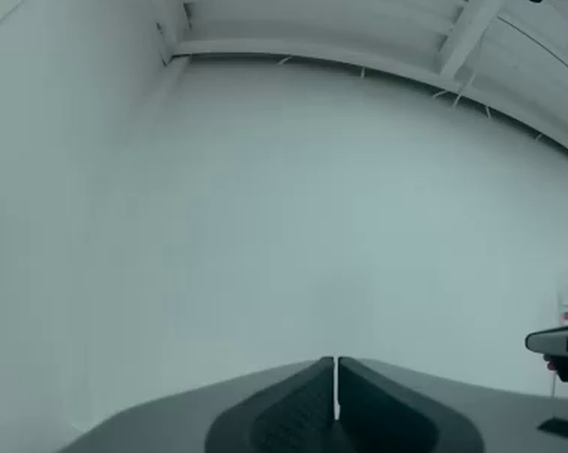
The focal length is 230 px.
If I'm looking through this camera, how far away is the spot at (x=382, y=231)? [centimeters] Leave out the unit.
101.4

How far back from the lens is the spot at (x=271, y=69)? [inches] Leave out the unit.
58.7

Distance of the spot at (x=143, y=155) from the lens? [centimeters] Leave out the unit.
125.1

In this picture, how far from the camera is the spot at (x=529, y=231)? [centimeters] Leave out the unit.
93.7

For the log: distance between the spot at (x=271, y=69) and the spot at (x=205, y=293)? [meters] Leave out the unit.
1.522

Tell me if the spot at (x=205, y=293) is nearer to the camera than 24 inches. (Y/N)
N

